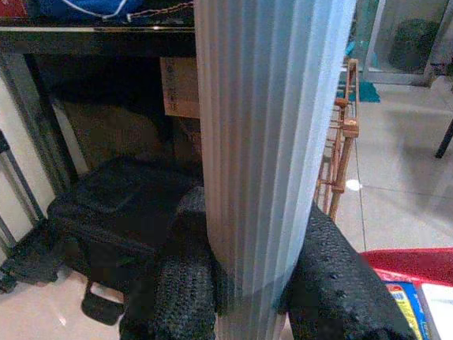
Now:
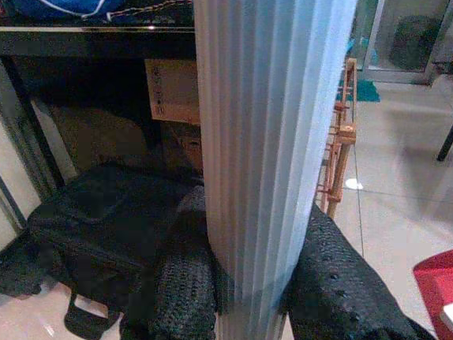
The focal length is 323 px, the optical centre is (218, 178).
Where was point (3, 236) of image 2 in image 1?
[21, 226]
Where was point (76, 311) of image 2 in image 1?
[92, 297]
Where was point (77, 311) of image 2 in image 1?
[93, 297]
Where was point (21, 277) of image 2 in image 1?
[39, 265]
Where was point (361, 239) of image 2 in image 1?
[362, 231]
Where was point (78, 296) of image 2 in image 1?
[94, 283]
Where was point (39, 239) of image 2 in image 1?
[57, 228]
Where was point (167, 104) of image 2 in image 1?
[180, 100]
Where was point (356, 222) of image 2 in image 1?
[358, 216]
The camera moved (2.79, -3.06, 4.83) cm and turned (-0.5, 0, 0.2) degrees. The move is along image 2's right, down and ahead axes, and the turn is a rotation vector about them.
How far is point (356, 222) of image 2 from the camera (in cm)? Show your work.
Same point in image 1: (358, 216)
Lens distortion: small
Corrected for the turn = (358, 216) rotated by (0.5, 0, -0.2) degrees = (358, 213)
Parallax in y = 213 − 222 = -9 px, too small to triangulate
Depth by eye ≈ 114.1 cm
